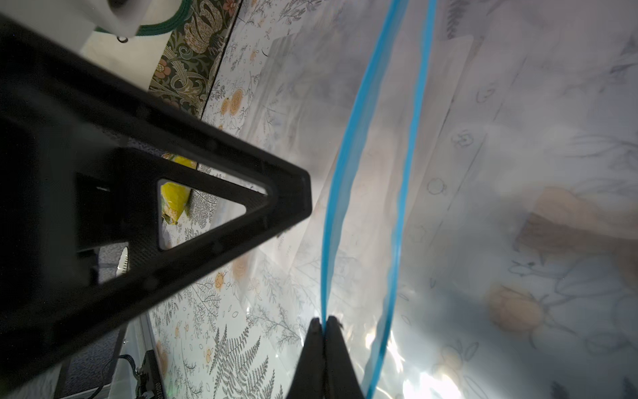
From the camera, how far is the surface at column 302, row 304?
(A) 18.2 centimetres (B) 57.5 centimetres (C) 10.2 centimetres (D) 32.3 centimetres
A
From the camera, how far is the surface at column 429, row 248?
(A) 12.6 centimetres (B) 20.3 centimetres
A
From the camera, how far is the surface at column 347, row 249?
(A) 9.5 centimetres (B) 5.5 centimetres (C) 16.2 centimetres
C
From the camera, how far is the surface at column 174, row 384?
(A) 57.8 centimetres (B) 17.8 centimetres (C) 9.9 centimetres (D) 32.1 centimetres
D
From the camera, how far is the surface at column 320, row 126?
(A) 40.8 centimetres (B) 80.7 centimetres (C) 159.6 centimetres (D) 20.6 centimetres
D
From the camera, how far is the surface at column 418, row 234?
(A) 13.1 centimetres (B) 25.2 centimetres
A
